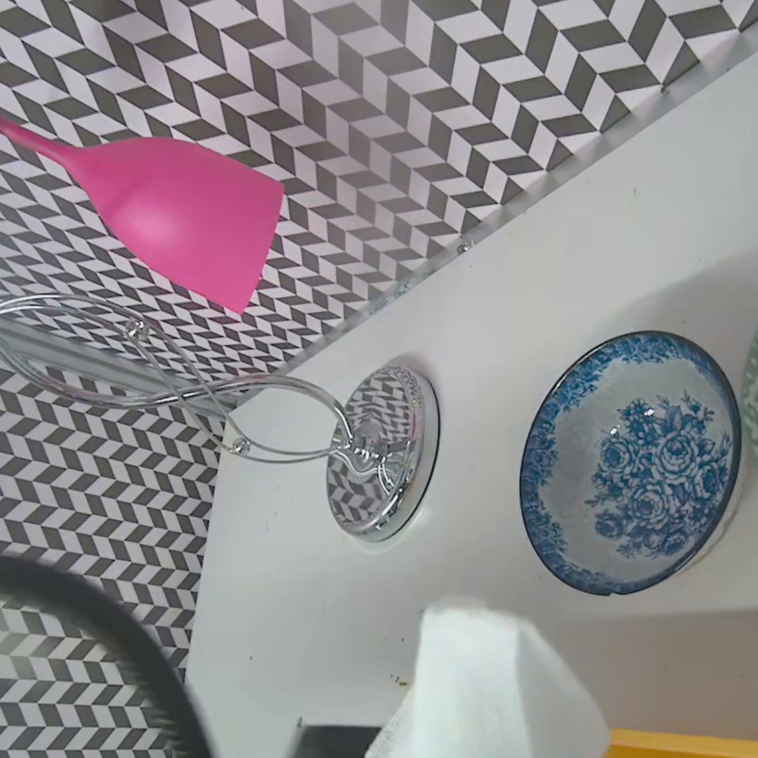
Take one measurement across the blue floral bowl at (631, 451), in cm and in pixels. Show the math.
Actual size: about 10.1 cm
Edges: (530, 430), (732, 497)
Apparent size = sqrt((732 - 530)^2 + (497 - 430)^2) = 213 px
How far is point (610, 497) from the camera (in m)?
0.334
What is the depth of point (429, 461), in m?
0.481
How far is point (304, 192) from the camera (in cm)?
50.3
